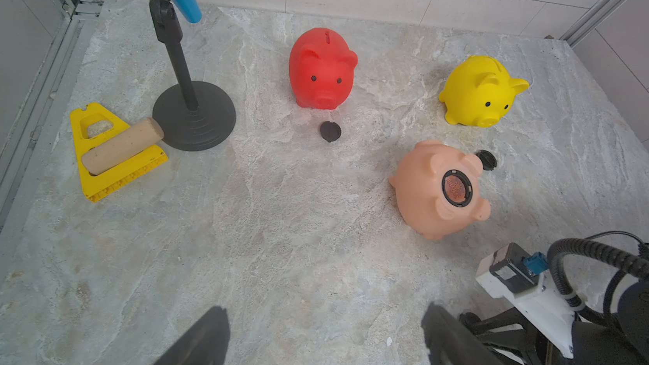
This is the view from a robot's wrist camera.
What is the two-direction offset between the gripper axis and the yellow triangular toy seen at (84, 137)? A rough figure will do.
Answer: The gripper should go 31 centimetres left and 3 centimetres down.
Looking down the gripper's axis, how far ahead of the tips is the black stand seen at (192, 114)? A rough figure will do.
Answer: 29 centimetres ahead.
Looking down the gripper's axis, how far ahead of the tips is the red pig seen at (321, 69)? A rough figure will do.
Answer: 32 centimetres ahead.
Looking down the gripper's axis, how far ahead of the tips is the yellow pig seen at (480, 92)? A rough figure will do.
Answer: 36 centimetres ahead.
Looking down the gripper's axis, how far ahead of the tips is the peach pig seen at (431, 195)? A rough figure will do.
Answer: 20 centimetres ahead.
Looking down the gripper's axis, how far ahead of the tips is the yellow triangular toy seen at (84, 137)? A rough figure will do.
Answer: 25 centimetres ahead.
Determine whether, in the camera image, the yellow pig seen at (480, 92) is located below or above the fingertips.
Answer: In the camera image, the yellow pig seen at (480, 92) is above the fingertips.
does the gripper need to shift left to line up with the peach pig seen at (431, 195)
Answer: no
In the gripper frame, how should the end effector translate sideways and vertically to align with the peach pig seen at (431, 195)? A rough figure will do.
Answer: To center the peach pig seen at (431, 195) on the tool axis, the gripper moves 13 centimetres right and 9 centimetres down.
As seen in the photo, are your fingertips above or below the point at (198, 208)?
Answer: The fingertips appear below the point at (198, 208) in the photo.
